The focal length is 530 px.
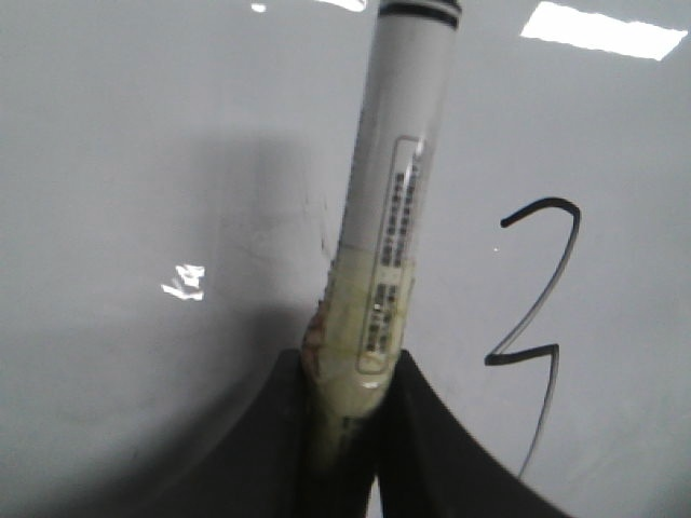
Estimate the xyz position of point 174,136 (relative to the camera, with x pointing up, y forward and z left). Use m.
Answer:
(0.023, 0.123, 0.039)

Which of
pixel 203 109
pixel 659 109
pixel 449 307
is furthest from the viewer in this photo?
pixel 659 109

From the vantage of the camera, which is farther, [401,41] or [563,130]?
[563,130]

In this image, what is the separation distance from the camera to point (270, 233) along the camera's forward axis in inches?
5.32

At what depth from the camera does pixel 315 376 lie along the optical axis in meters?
0.092

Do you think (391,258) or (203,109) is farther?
(203,109)

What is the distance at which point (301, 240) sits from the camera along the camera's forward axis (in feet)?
0.458

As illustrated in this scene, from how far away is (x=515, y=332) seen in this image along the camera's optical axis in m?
0.181

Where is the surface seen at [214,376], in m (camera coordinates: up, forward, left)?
(-0.034, 0.130, 0.032)

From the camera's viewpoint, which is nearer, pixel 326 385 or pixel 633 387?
pixel 326 385

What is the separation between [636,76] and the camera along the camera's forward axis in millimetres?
207

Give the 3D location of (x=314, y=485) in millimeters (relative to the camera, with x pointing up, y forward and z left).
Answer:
(-43, 93, 5)

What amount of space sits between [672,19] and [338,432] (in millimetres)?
220

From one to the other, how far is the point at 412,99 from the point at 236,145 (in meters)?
0.060

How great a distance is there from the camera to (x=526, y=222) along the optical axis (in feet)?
0.595

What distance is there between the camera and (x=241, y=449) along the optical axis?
0.075m

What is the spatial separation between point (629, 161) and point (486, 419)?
0.115 meters

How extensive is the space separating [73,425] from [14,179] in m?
0.053

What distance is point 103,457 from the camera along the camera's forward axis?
119 mm

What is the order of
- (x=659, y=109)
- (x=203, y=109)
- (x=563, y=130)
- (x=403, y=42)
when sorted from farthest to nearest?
1. (x=659, y=109)
2. (x=563, y=130)
3. (x=203, y=109)
4. (x=403, y=42)

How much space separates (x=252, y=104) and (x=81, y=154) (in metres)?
0.040

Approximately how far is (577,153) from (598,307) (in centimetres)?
5.9

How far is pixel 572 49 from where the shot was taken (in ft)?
0.618
